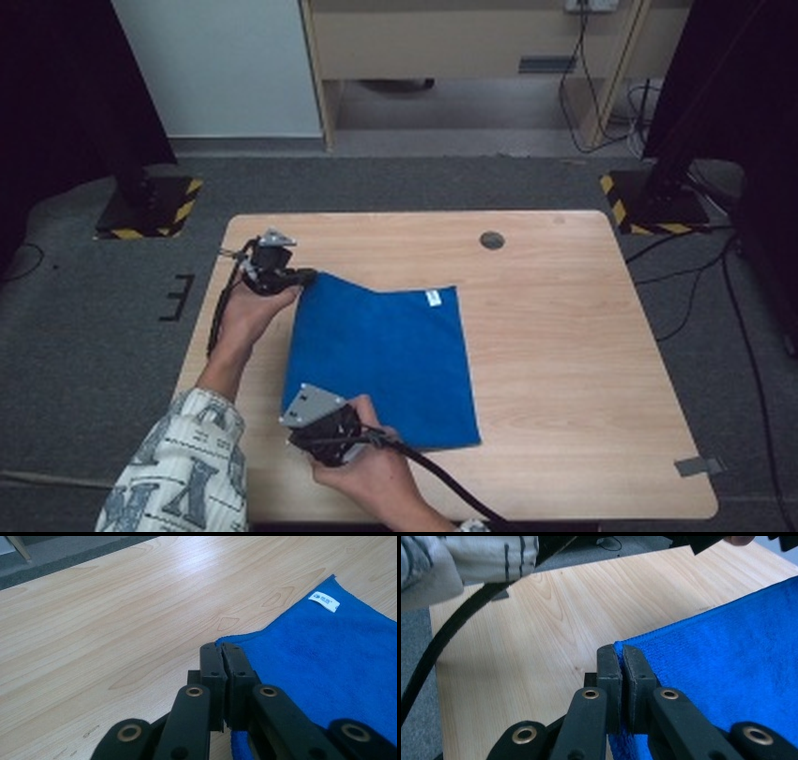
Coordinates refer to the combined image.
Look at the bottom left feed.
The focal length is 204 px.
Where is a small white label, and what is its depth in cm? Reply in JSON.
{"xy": [324, 601], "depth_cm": 25.7}
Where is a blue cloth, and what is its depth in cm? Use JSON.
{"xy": [328, 662], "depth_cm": 21.4}
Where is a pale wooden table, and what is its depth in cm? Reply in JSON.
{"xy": [116, 620], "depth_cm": 22.6}
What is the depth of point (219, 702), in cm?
8.2
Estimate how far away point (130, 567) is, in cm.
27.1
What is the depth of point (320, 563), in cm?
30.1
